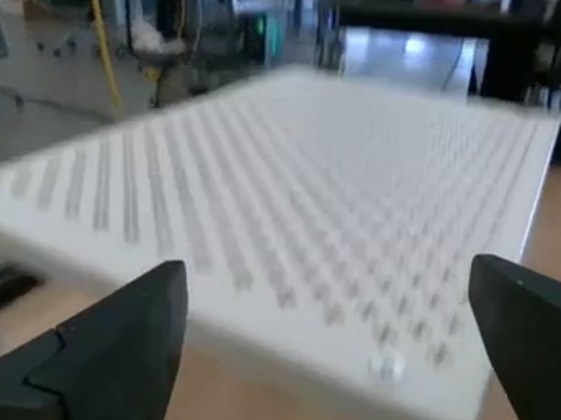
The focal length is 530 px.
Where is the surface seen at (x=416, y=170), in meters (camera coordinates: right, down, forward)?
(0.067, -0.019, 0.261)

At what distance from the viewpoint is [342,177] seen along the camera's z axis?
24.8 cm

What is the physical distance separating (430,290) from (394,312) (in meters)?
0.019

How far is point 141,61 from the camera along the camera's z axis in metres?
4.792

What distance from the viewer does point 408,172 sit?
0.258 meters

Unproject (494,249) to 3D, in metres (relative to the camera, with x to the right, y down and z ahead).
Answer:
(0.079, 0.014, 0.196)

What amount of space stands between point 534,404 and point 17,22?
6.137 m

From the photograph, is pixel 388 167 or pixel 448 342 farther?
pixel 388 167

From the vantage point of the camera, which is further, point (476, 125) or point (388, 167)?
point (476, 125)

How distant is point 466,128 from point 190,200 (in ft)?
0.656

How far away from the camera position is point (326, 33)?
45.28 inches

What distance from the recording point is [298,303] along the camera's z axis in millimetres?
159

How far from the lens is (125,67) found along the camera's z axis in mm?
4595

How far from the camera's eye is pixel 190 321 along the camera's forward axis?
0.500 feet

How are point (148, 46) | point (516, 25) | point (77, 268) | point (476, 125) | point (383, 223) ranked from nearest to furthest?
point (77, 268), point (383, 223), point (476, 125), point (516, 25), point (148, 46)

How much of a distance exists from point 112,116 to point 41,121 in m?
0.432

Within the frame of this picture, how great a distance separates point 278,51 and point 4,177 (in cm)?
539.9

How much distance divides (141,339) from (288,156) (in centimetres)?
19.5

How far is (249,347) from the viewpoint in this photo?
5.69 inches

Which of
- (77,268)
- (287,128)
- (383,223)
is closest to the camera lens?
(77,268)

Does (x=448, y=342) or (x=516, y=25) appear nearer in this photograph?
(x=448, y=342)

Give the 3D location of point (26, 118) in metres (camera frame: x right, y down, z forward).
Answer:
(-1.628, -0.588, 3.346)

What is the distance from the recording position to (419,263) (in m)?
0.182
